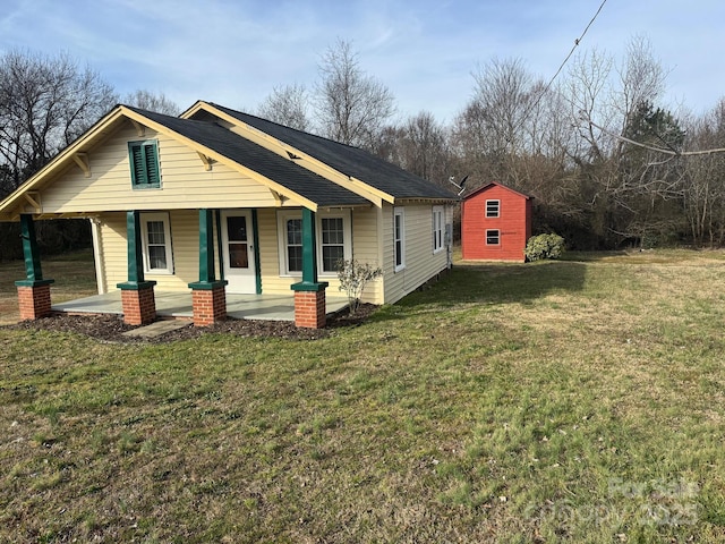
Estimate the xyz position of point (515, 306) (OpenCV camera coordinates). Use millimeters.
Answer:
(3208, 722, 10281)

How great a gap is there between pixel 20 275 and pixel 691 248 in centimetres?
3178

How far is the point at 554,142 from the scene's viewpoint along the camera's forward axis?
28125mm

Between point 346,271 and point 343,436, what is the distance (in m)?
5.16

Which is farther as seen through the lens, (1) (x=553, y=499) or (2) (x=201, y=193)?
(2) (x=201, y=193)

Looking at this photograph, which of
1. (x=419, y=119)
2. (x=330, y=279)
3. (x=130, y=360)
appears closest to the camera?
(x=130, y=360)

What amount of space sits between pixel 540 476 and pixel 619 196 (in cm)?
2674

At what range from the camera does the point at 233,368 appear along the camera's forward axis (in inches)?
251

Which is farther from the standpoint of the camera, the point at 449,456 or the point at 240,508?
the point at 449,456

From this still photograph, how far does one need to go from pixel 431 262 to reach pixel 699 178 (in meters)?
19.9

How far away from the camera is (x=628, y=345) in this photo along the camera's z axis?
23.3 feet

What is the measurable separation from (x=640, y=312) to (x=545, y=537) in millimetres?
7798

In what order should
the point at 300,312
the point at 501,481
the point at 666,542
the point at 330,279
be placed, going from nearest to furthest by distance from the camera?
the point at 666,542 → the point at 501,481 → the point at 300,312 → the point at 330,279

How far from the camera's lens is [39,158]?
1122 inches

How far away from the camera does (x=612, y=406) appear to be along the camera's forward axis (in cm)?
488

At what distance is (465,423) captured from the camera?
15.1 ft

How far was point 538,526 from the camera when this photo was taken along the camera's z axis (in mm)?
3111

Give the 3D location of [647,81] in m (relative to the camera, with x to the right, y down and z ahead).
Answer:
(4.32, -2.89, 7.46)

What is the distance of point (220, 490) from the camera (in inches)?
142

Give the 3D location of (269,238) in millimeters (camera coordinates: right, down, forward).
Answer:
(-2051, -733, 10797)

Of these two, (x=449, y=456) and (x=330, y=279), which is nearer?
(x=449, y=456)

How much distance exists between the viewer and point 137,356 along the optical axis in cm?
710

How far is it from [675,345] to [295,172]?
268 inches
